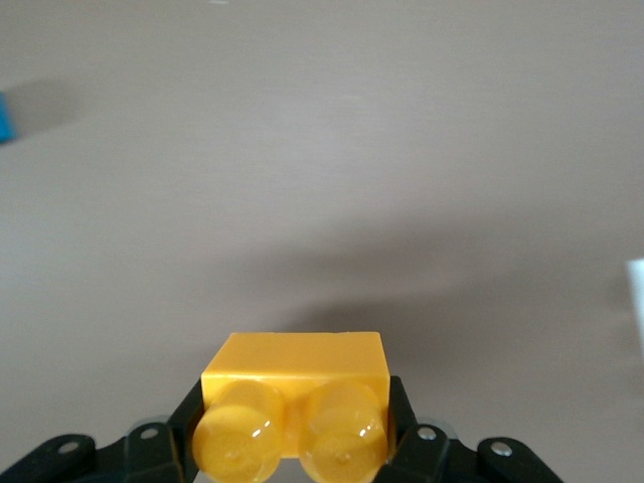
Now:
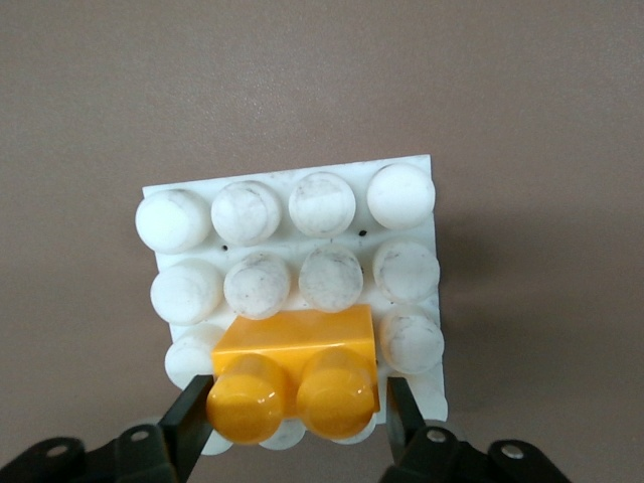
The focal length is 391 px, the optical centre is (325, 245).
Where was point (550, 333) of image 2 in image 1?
out of view
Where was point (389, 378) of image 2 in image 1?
on the gripper
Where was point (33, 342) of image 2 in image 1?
[538, 385]
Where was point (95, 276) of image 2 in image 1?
[585, 329]
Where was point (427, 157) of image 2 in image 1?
out of view
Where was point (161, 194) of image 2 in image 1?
out of view
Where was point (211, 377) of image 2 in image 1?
on the gripper
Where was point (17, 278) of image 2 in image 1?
[529, 339]
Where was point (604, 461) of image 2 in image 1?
out of view
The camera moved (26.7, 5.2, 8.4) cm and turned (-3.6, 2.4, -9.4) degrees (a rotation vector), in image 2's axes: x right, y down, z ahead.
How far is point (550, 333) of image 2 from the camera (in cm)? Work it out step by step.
Same point in image 1: out of view, so can't triangulate
Depth ≈ 18.6 cm
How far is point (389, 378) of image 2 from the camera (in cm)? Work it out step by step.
Same point in image 1: it moves with the camera, so can't triangulate
Depth ≈ 15.1 cm
